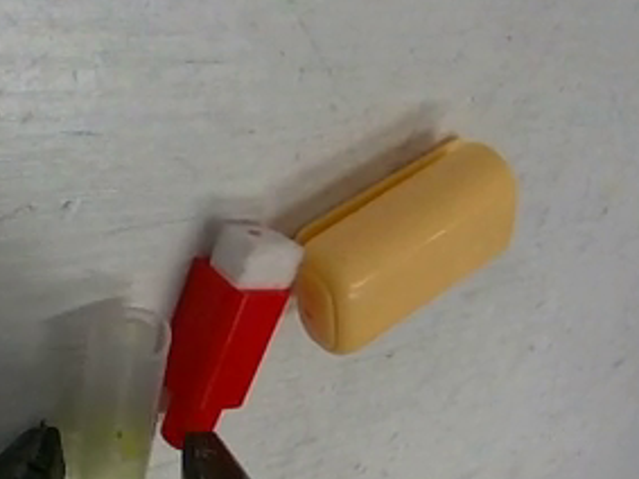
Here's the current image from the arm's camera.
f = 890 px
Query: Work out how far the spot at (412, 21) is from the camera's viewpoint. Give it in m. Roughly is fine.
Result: 0.15 m
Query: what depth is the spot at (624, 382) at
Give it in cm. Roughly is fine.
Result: 29 cm
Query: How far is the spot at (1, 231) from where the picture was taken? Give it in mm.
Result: 117 mm
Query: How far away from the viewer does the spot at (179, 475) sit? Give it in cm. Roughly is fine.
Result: 17 cm
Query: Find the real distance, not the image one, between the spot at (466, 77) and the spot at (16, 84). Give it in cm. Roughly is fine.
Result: 9 cm
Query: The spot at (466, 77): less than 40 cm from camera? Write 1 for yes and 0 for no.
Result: 1
